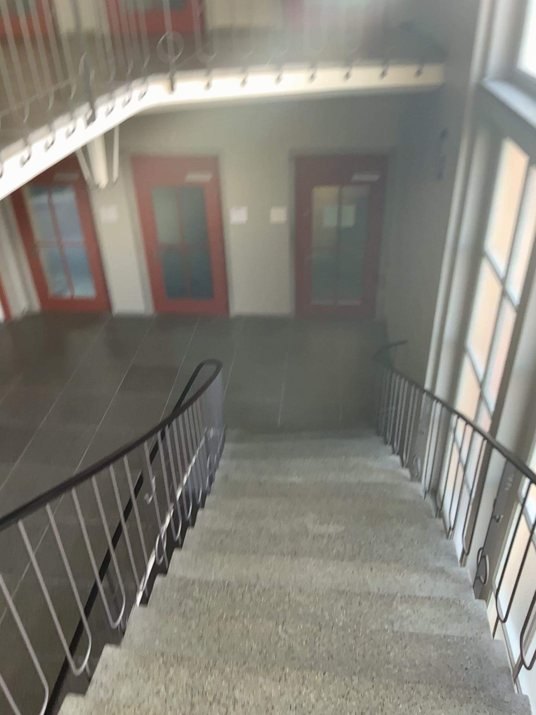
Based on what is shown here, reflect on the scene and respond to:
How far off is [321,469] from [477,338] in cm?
164

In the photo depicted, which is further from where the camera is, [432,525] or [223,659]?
[432,525]

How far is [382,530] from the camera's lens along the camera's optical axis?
377cm

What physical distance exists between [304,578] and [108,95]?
3.28 m

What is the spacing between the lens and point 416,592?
3.01m

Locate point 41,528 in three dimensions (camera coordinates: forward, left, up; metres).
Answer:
(1.91, 0.73, -0.55)

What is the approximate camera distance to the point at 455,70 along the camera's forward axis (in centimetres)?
441

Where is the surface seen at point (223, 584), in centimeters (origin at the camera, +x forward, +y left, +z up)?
(304, 23, -117)

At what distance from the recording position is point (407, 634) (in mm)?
2600

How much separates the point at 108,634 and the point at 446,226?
3.69 m

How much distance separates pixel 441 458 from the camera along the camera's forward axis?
3.99 meters

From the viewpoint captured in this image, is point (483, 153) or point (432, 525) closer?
point (432, 525)

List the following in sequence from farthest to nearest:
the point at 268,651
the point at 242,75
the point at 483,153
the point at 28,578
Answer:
1. the point at 242,75
2. the point at 483,153
3. the point at 268,651
4. the point at 28,578

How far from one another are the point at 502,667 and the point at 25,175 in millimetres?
3173

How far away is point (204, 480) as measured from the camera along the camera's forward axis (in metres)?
4.40

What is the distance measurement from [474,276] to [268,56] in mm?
2346

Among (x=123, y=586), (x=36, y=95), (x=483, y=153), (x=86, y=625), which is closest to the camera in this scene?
(x=86, y=625)

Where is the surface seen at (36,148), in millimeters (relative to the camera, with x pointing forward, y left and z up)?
(3213, 1258, 1120)

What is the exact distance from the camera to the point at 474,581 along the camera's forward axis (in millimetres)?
2971

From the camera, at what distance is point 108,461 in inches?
94.9

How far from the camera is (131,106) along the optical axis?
4.24 metres

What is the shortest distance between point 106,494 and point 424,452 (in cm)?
280

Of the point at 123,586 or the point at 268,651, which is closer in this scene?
the point at 268,651
